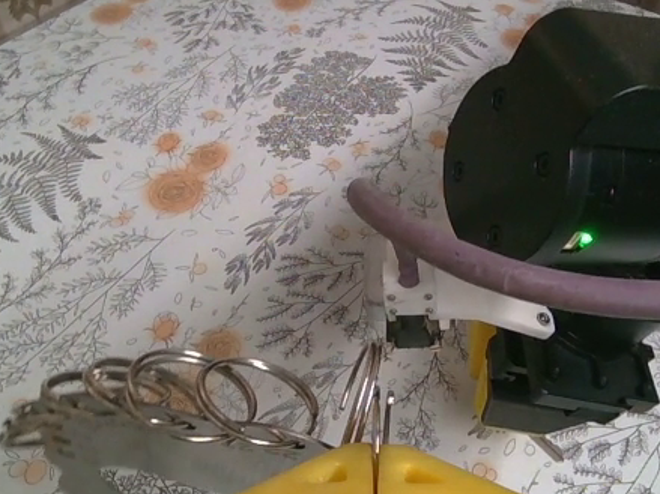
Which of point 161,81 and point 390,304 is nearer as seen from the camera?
point 390,304

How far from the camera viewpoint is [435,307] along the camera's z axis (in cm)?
22.8

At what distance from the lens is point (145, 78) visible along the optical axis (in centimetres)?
53.7

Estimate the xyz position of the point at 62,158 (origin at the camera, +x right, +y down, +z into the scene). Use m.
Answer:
(-0.210, -0.070, 0.473)

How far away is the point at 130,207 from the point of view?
440 millimetres

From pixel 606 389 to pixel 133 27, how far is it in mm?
545

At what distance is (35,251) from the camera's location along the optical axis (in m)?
0.41

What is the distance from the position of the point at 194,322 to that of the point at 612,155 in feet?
0.95

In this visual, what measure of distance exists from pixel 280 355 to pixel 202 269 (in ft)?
0.28

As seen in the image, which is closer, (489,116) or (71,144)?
(489,116)

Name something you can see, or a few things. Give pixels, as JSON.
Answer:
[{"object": "keyring", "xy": [361, 400]}]

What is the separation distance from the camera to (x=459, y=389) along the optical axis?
0.34 meters

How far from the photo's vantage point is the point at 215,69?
0.54 m

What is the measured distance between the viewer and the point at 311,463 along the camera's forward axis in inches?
3.26

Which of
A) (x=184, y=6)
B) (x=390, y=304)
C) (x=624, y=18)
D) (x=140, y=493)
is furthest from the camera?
(x=184, y=6)

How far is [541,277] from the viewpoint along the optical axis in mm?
117

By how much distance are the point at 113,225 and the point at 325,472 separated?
384 millimetres

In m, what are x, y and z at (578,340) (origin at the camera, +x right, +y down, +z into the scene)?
(0.103, 0.039, 0.237)
